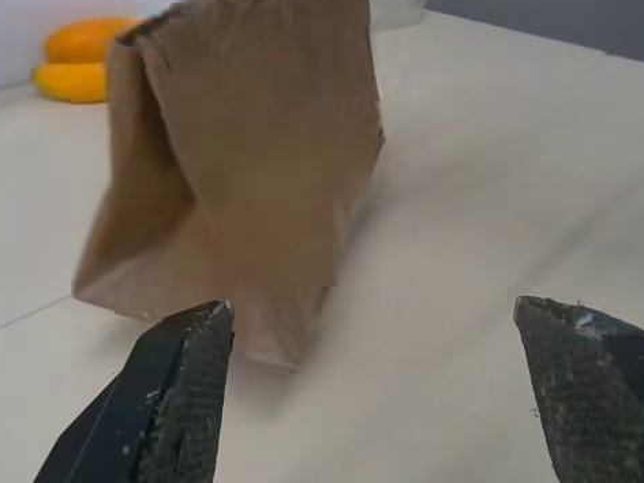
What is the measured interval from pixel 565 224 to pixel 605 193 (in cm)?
5.8

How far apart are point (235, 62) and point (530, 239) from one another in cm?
21.6

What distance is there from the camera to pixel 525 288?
297 mm

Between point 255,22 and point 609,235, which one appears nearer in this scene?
point 255,22

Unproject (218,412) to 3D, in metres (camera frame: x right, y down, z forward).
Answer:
(-0.017, 0.029, 0.090)

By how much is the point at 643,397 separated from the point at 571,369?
0.053 feet

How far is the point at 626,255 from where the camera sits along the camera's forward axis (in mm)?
320

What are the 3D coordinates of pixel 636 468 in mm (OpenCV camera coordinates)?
(38, 28, 63)

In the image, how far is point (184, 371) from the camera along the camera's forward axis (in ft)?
0.240

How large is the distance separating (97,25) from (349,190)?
1.558 feet

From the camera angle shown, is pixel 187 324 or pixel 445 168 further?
pixel 445 168

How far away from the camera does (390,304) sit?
28.8 cm

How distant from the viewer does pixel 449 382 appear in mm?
241

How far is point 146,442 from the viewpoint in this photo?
0.061m

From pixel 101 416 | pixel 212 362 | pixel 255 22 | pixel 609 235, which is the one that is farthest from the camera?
pixel 609 235

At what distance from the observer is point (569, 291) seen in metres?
0.294

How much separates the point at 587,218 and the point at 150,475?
0.354m

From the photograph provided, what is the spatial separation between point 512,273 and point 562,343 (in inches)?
9.34

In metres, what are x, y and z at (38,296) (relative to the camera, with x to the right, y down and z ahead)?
(-0.159, 0.031, 0.305)

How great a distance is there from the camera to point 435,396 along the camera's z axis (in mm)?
234

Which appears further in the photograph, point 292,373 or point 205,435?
point 292,373

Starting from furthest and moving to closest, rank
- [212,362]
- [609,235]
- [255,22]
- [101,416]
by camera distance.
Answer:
[609,235] → [255,22] → [212,362] → [101,416]

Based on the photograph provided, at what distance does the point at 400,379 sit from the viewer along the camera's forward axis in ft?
0.801
